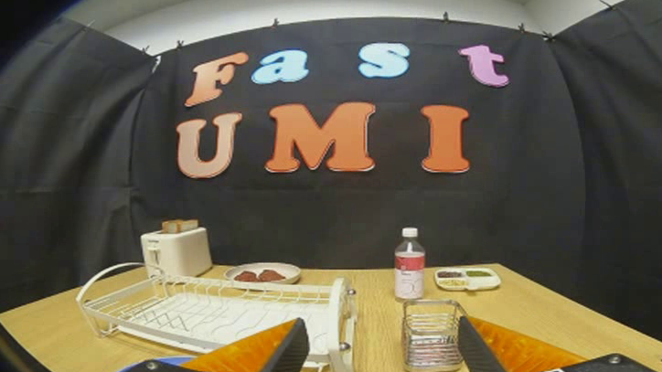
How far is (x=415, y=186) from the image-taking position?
0.88 m

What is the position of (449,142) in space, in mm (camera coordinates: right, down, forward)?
(365, -166, 881)

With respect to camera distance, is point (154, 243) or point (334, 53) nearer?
point (154, 243)

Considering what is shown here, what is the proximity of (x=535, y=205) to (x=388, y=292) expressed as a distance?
60.5cm

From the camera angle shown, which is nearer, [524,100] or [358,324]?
[358,324]

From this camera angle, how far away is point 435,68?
0.92m

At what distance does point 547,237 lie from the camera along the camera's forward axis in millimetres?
792

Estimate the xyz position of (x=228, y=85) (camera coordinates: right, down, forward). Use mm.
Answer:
(-392, -438, 1024)

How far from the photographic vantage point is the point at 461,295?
0.56m

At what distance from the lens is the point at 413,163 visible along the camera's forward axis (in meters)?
0.89

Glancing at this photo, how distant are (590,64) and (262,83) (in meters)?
1.22

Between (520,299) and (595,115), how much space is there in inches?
32.84

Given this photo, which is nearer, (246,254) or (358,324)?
(358,324)

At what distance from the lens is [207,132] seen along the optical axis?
3.315 feet

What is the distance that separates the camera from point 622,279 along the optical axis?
571 millimetres

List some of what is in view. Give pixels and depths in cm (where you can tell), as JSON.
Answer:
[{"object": "small divided tray", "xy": [466, 278], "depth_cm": 64.2}, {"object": "white wire dish rack", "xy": [219, 309]}, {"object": "bottle", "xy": [409, 265], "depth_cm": 53.9}, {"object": "small wire basket", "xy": [432, 336]}, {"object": "toaster", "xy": [176, 249], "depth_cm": 69.0}]

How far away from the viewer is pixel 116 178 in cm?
101.8

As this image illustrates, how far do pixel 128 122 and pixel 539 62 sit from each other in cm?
168.7
